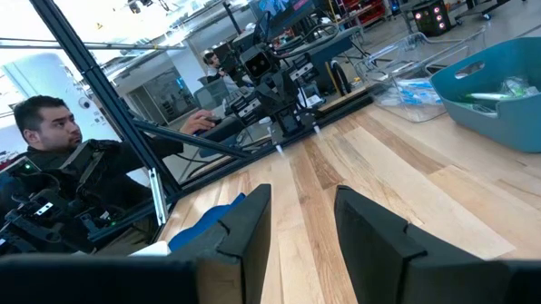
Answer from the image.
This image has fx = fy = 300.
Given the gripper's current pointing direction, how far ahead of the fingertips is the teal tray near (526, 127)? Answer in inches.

About 8.2 inches, forward only.

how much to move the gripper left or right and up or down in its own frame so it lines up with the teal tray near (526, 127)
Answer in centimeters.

The gripper should go 26.1 centimeters right and 3.7 centimeters down.

